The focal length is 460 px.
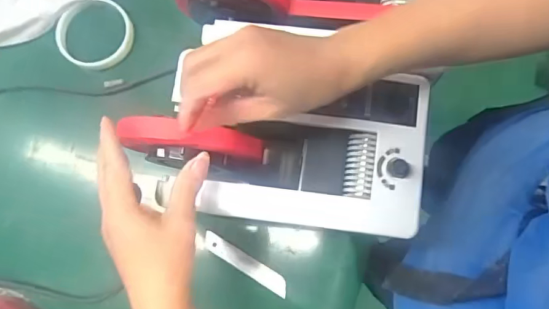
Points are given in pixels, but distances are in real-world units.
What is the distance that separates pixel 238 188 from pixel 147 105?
0.219m

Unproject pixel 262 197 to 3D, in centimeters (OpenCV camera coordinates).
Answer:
(-0.9, 3.4, 36.7)

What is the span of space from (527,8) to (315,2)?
0.600 ft

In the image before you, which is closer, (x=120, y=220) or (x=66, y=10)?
(x=120, y=220)

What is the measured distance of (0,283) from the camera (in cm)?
50.5

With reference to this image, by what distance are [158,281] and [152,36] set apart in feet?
1.090

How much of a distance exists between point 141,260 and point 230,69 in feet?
0.440

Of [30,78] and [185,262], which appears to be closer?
[185,262]

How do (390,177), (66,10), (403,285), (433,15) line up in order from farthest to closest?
(66,10), (403,285), (390,177), (433,15)

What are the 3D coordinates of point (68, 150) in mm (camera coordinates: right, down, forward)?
(-229, -5, 527)

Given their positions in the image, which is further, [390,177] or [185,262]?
[390,177]

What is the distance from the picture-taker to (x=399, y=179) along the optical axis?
361 mm

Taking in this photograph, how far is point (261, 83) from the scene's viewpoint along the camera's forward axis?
285 millimetres

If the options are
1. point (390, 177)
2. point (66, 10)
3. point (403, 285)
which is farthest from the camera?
point (66, 10)

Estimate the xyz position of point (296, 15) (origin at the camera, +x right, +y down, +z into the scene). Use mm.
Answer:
(20, -124, 406)

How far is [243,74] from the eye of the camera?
281 mm

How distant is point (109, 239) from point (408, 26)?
9.35 inches

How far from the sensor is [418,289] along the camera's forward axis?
0.427m

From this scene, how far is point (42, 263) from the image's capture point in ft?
1.664

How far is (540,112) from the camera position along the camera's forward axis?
43.4cm

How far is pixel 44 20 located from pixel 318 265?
1.338 feet

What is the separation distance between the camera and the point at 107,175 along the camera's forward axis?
318 millimetres

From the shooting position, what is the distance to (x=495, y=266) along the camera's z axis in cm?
35.0
